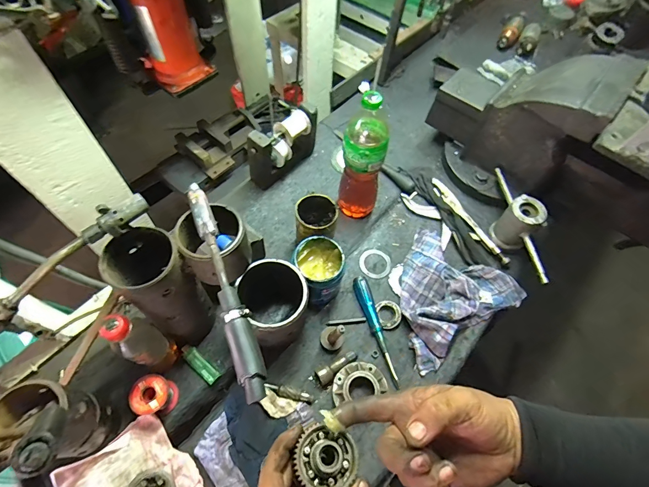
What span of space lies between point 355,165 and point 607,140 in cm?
38.0

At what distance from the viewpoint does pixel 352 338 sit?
61.9 cm

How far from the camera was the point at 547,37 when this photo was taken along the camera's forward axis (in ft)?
3.756

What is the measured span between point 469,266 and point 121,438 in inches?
26.07

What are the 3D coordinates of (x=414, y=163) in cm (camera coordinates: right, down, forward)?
(22.2, -19.6, 85.7)

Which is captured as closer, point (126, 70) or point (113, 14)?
point (113, 14)

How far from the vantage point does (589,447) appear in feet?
1.057

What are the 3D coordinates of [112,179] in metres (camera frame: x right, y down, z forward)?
(-0.402, -0.121, 0.659)

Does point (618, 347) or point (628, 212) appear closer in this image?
point (628, 212)

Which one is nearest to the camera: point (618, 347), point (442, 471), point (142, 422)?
point (442, 471)

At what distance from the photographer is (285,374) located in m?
0.593

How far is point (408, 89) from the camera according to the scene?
997 millimetres

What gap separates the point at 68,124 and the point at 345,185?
471mm

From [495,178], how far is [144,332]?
0.737 meters

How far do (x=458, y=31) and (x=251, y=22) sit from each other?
0.671m

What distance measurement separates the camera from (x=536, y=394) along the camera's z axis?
1369 mm

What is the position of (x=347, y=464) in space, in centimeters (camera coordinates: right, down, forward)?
(2.3, 21.3, 33.6)

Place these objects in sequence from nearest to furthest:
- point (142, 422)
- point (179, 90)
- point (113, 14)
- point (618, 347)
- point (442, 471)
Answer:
point (442, 471) < point (113, 14) < point (142, 422) < point (179, 90) < point (618, 347)

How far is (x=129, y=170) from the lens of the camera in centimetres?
228.7

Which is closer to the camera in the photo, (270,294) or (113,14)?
(113,14)

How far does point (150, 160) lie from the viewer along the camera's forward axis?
88.32 inches

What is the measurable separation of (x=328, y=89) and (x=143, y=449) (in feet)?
3.052

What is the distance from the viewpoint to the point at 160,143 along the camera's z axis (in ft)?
7.189
